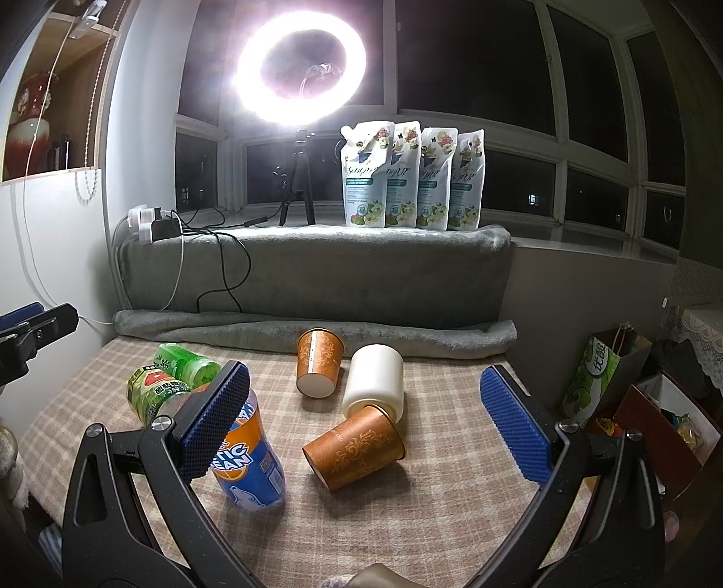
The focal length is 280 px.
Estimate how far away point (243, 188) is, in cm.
114.3
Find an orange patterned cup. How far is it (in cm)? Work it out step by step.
Position in the image: (320, 348)
Edges: (297, 362), (339, 363)
Size in pixels = √((339 − 297)² + (363 − 362)²) = 42 px
True size ≈ 5.8 cm
Distance = focal length × true size ÷ size in pixels = 280 × 5.8 ÷ 42 = 38.7 cm
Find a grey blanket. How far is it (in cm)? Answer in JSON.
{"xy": [224, 329], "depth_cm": 45.2}
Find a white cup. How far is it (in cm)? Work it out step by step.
Position in the image: (375, 380)
Edges: (347, 379), (403, 384)
Size in pixels = √((403 − 347)² + (384 − 379)²) = 56 px
True size ≈ 6.5 cm
Distance = focal length × true size ÷ size in pixels = 280 × 6.5 ÷ 56 = 32.5 cm
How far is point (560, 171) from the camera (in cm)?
104.8
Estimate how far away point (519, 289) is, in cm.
45.8
